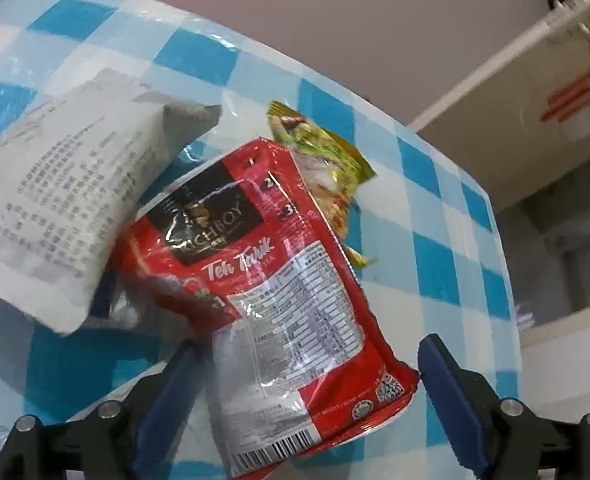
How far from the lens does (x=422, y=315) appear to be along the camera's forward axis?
0.219 metres

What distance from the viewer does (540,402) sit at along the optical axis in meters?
0.838

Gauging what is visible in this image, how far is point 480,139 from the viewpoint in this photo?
1.011 m

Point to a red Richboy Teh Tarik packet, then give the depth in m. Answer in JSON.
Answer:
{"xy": [274, 302], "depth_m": 0.102}

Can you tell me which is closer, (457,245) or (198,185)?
(198,185)

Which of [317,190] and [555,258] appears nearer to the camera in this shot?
[317,190]

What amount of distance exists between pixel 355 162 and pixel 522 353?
1.304 m

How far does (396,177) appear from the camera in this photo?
27.0 centimetres

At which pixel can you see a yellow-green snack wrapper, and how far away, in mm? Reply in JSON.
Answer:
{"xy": [321, 153], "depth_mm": 178}

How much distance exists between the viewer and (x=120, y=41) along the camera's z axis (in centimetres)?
17.5

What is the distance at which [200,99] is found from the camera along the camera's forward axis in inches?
7.55

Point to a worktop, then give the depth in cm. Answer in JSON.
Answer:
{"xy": [422, 205], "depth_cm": 27.8}

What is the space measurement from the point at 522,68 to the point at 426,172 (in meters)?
0.780

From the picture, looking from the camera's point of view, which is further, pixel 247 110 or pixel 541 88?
pixel 541 88

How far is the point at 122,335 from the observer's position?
118 millimetres

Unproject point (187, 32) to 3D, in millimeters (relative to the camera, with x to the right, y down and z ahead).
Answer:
(-87, -165, 211)

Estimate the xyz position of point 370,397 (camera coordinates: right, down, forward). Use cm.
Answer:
(2.5, 5.3, 9.9)

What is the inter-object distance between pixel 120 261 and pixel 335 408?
91 mm

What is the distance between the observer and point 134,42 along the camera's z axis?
0.593ft

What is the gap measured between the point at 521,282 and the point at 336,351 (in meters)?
2.982
